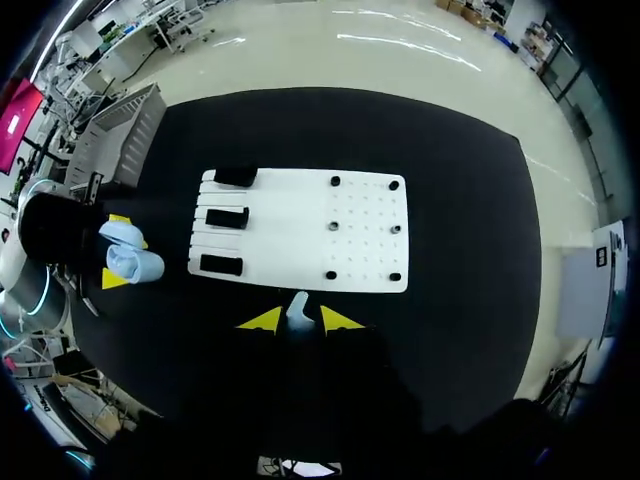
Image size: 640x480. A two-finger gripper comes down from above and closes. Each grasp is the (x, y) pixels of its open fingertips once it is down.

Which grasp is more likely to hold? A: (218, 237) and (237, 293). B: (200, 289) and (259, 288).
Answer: A

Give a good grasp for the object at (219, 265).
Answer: [[225, 282], [229, 249]]

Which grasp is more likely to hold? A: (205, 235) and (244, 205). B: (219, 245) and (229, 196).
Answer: B

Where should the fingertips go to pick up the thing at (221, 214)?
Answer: [[229, 236], [234, 205]]

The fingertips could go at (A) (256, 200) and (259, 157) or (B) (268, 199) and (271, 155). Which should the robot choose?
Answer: A

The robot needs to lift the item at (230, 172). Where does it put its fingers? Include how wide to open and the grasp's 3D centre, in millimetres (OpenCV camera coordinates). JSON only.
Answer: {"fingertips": [[240, 200], [262, 160]], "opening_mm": 64, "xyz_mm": [-76, -73, 273]}

